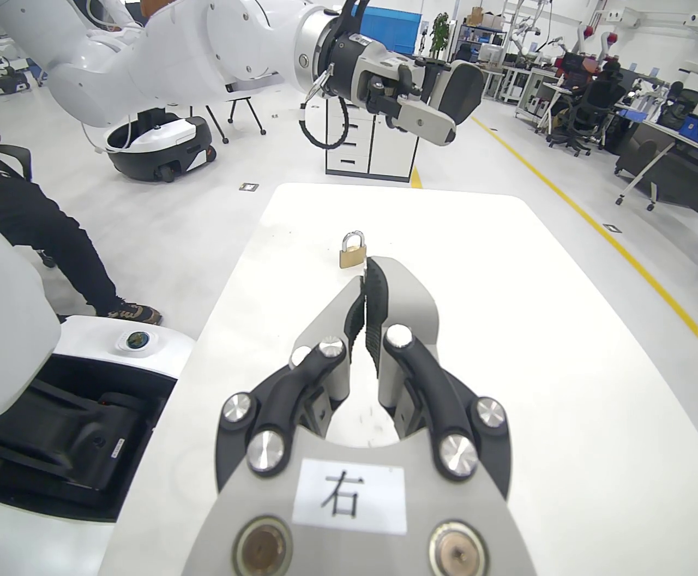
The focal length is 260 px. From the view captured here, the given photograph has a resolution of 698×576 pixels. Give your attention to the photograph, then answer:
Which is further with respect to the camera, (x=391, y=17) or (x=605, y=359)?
(x=391, y=17)

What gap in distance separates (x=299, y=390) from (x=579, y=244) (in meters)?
2.490

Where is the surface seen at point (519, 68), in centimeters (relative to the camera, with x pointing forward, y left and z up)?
(458.5, -312.8, 391.5)

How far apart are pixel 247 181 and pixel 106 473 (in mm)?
2045

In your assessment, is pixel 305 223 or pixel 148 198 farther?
pixel 148 198

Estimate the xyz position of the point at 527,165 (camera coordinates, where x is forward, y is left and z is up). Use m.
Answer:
(2.997, -2.067, 1.321)

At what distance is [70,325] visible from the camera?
2.071ft

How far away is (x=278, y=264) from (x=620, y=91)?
17.198 ft

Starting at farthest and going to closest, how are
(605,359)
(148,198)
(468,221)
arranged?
(148,198)
(468,221)
(605,359)

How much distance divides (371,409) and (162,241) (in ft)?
5.778

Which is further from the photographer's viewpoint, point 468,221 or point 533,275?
point 468,221

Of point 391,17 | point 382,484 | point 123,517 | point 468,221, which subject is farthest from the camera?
point 391,17

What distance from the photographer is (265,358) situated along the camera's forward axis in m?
0.300

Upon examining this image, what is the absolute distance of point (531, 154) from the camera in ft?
10.946

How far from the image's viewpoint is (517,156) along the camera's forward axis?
3.237m

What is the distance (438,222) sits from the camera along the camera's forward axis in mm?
519

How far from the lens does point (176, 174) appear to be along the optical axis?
6.723 feet

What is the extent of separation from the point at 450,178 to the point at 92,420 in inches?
112.71

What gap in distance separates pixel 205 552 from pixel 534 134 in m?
5.527

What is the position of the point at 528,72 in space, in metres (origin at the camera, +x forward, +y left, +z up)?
(4.430, -3.185, 3.720)

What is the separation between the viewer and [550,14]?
439.5 centimetres

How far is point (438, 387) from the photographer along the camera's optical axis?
0.235 ft

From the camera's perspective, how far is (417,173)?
252.9 centimetres
